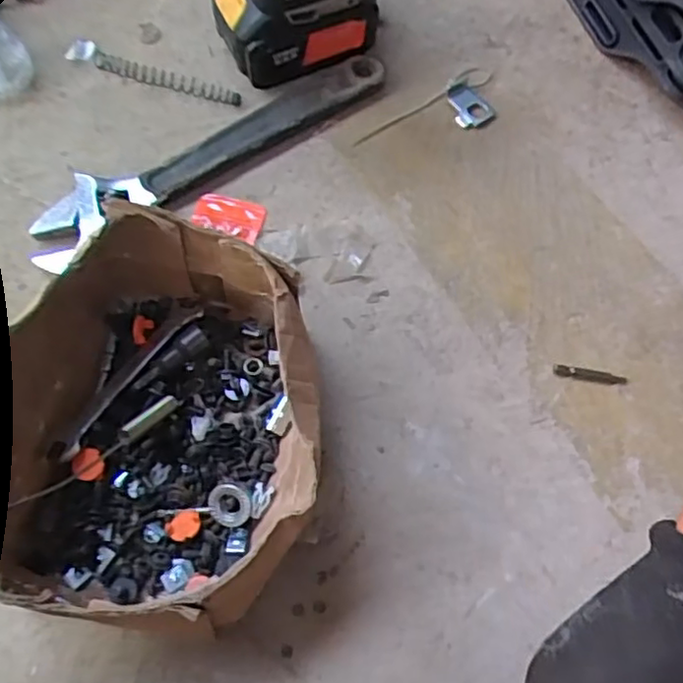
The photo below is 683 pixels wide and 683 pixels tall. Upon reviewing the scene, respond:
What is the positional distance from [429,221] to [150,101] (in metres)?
0.240

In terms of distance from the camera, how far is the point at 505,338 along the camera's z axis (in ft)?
1.520

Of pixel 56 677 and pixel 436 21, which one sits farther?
pixel 436 21

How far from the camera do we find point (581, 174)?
0.525m

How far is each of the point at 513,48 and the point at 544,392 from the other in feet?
1.001

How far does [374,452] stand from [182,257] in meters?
0.170

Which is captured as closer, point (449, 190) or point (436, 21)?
point (449, 190)

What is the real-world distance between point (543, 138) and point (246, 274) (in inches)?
11.31

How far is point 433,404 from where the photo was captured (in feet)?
1.453

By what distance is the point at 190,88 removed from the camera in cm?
52.7

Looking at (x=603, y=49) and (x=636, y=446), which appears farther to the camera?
(x=603, y=49)

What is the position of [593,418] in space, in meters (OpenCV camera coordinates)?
(0.168, 0.051, 0.446)

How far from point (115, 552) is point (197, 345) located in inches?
5.18

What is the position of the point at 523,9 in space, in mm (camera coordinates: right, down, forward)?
(158, -289, 583)

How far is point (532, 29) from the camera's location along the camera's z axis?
57.6 cm

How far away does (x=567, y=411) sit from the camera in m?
0.446

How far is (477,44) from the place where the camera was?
56.5cm

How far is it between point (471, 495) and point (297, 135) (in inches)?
11.50

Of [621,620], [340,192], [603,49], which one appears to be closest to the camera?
[621,620]

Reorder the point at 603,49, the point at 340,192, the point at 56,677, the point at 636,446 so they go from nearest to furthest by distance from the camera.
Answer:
1. the point at 56,677
2. the point at 636,446
3. the point at 340,192
4. the point at 603,49

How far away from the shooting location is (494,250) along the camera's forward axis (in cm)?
48.8

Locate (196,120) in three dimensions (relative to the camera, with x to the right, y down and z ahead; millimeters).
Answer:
(-113, -172, 523)

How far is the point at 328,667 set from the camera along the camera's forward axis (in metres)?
0.383
